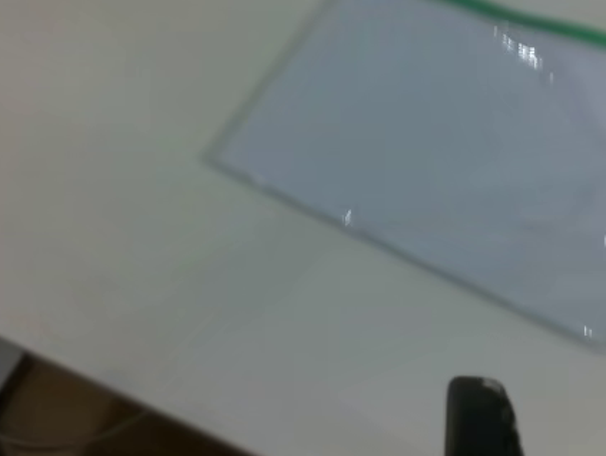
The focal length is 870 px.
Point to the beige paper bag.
I don't see the beige paper bag anywhere in the frame.

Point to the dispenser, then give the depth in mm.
I can't find the dispenser in this picture.

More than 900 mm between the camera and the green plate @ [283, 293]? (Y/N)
No green plate in view, so I can't say.

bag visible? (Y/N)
Y

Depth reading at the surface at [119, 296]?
About 604 mm from the camera.

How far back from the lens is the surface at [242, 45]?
It's roughly 694 mm from the lens.

